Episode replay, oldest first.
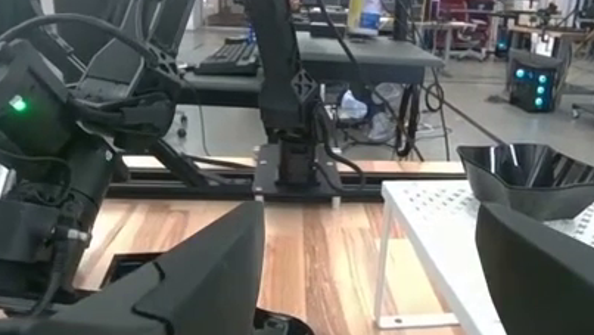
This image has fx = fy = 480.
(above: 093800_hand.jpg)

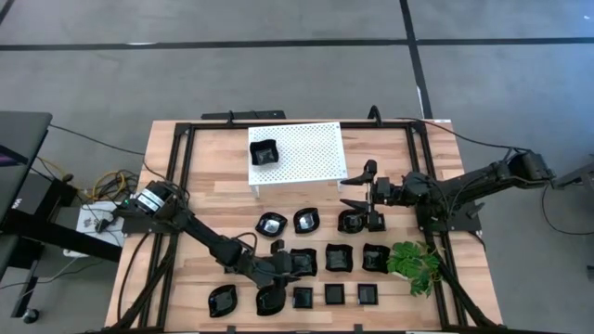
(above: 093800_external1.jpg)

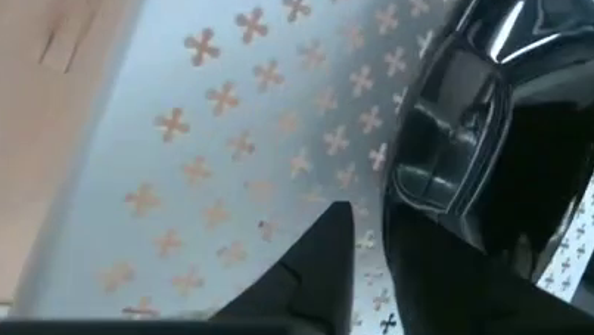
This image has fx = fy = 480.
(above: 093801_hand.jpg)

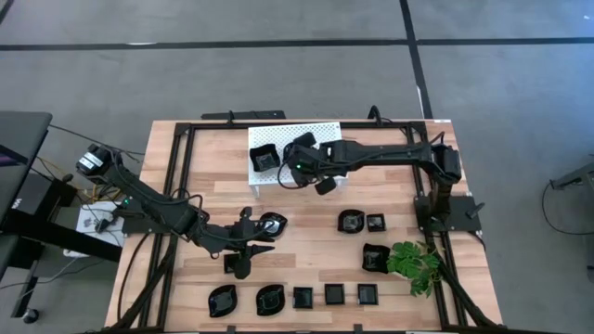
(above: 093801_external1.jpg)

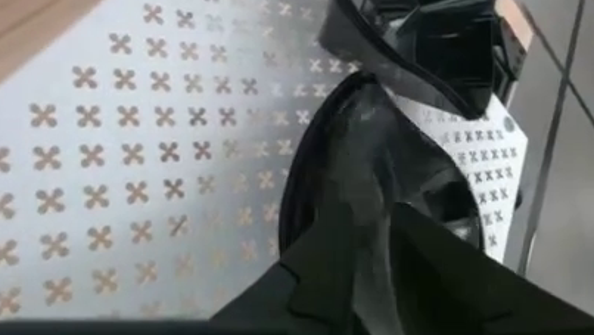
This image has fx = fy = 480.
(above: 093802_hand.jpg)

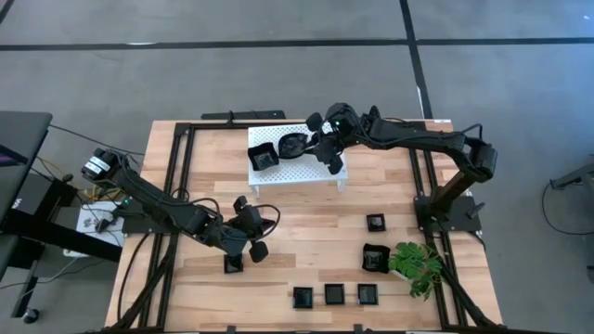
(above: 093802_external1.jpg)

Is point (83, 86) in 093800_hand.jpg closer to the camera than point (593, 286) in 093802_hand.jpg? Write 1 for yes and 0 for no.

1

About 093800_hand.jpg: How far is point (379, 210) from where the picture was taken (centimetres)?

Roughly 67.0cm.

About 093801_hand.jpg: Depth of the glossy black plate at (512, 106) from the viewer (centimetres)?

Roughly 12.2cm.

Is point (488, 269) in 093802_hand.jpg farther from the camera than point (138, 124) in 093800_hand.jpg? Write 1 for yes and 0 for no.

0

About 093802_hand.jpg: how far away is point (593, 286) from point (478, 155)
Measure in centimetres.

Roughly 288.2cm.

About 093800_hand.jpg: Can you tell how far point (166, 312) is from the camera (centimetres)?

Roughly 6.2cm.

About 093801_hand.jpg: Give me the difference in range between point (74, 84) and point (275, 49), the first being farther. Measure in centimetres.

Roughly 10.9cm.

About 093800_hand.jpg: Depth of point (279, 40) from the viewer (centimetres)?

Roughly 57.3cm.

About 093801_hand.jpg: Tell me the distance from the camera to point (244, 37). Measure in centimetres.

Roughly 9.6cm.

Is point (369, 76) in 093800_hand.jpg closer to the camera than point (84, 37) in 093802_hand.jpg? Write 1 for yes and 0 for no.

0

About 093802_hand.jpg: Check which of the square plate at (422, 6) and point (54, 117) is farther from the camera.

The square plate at (422, 6).

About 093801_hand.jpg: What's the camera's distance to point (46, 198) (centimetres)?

Roughly 22.0cm.

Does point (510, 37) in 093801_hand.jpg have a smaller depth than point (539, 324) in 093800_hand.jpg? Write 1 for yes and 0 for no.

0

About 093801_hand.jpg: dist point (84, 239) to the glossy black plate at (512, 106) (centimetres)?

Roughly 10.5cm.

